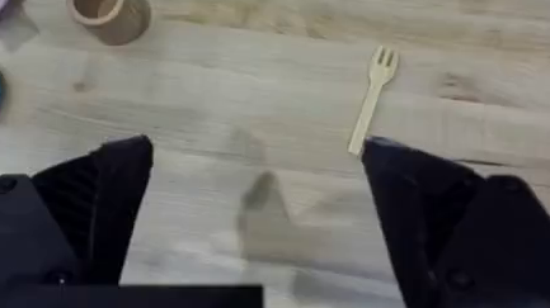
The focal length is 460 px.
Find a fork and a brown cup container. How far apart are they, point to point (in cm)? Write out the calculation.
Fork: pixel (384, 58), depth ≈ 46.4 cm
Brown cup container: pixel (107, 8), depth ≈ 47.4 cm
Gap across the image ≈ 28.5 cm
Depth gap = 47.4 - 46.4 = 1.0 cm
Total distance = sqrt(gap across the image^2 + depth gap^2) = sqrt(28.5^2 + 1.0^2) = 28.5 cm
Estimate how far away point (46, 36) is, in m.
0.498
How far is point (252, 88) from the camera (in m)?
0.471
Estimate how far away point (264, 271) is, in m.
0.436
